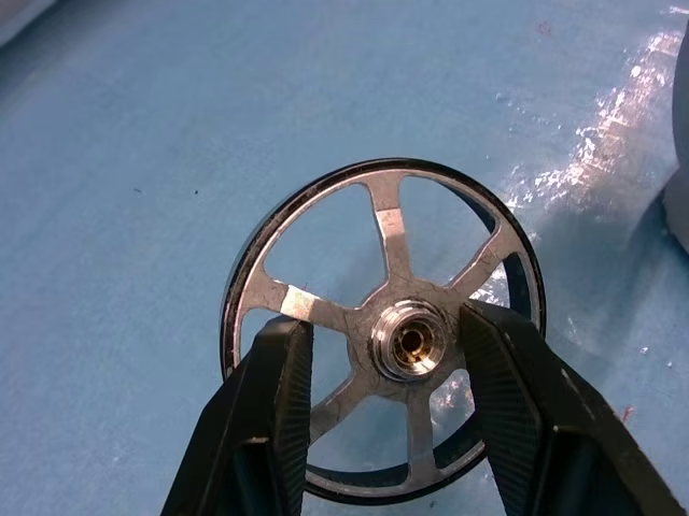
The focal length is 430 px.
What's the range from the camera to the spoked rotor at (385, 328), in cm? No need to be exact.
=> 10
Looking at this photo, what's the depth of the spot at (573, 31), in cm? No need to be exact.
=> 24
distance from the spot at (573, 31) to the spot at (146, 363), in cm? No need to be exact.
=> 29
